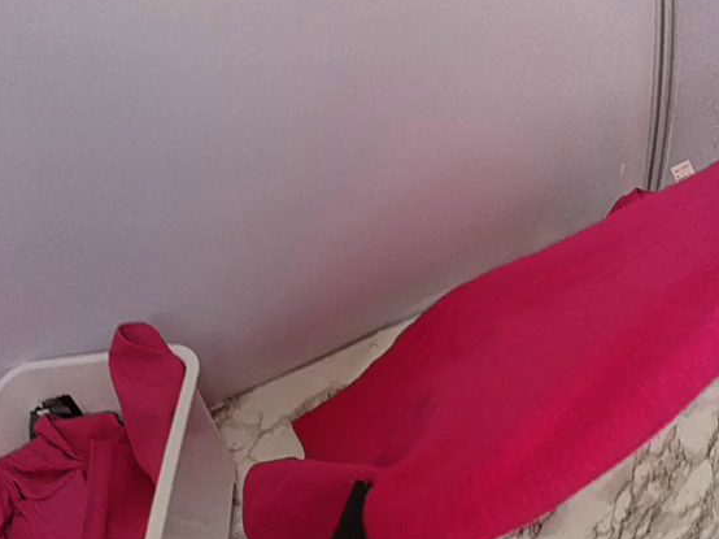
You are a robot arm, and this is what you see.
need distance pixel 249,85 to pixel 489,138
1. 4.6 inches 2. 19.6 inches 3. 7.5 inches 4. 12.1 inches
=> 4. 12.1 inches
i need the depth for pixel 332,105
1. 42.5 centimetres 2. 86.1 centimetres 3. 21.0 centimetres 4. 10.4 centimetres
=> 1. 42.5 centimetres
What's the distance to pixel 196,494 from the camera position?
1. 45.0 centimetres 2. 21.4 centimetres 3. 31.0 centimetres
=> 3. 31.0 centimetres
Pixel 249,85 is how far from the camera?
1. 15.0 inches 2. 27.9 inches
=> 1. 15.0 inches
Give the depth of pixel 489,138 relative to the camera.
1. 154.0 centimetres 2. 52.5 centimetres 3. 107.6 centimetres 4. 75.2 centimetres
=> 2. 52.5 centimetres
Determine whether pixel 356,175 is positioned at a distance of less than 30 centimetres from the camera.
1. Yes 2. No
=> 2. No
